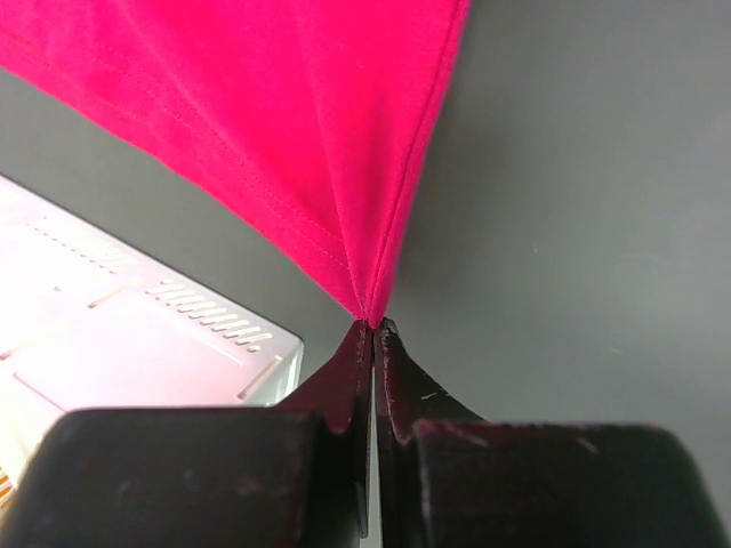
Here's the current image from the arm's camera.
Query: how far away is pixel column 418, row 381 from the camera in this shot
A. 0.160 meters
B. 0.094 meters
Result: B
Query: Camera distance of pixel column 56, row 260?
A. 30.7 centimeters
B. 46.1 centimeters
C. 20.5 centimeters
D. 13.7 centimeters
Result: C
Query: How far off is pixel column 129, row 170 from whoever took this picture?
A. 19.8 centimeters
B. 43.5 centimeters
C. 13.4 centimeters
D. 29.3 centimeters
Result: A
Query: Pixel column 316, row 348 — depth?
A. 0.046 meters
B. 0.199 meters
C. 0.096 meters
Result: B
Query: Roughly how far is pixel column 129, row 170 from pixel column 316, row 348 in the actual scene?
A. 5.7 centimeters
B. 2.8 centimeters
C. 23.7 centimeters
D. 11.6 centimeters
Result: D
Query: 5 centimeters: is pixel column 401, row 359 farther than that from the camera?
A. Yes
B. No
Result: A
